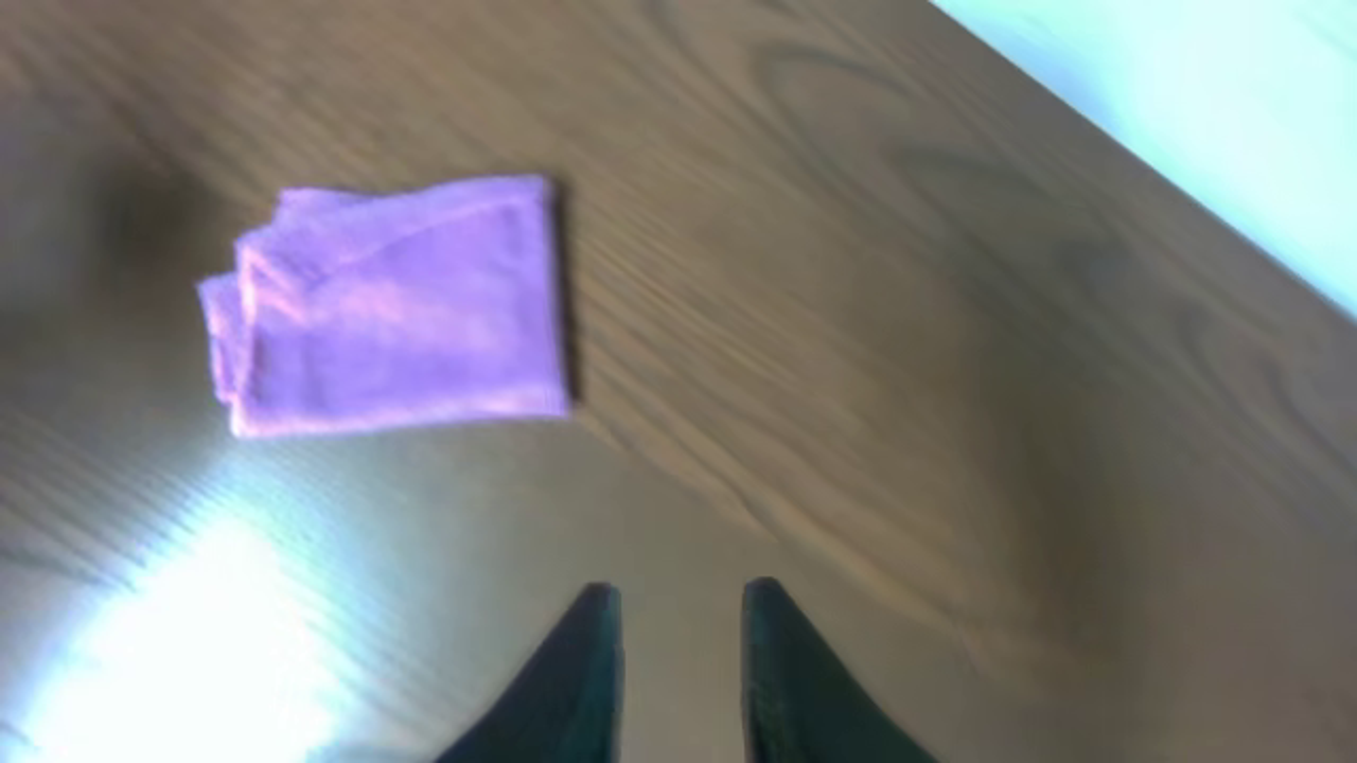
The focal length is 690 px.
[request] What is the true length of the purple cloth, not its size in pixels?
[reply] Approximately 174 mm
